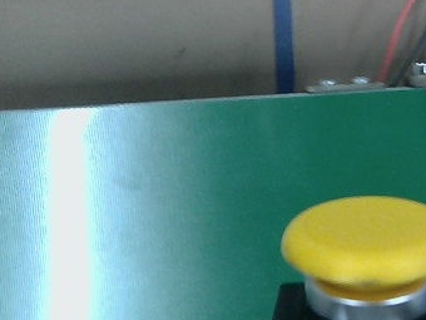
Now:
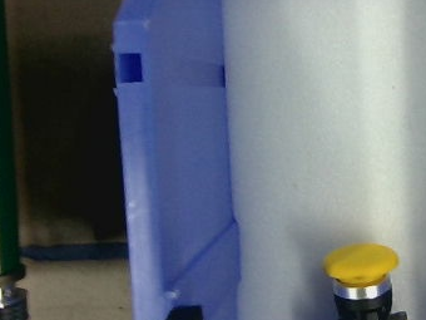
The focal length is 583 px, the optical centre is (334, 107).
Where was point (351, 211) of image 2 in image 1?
out of view
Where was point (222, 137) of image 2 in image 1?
out of view
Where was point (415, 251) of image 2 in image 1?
out of view
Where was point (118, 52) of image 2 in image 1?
out of view
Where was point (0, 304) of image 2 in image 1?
out of view
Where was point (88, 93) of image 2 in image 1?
out of view
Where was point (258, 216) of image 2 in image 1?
out of view
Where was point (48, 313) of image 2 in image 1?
out of view
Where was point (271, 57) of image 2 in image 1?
out of view
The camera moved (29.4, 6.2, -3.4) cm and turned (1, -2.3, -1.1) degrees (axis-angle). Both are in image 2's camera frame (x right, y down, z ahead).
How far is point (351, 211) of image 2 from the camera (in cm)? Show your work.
Match in image 1: out of view, so can't triangulate
Estimated depth ≈ 31.1 cm
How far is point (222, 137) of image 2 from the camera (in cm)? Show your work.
Match in image 1: out of view, so can't triangulate
Estimated depth ≈ 29.9 cm
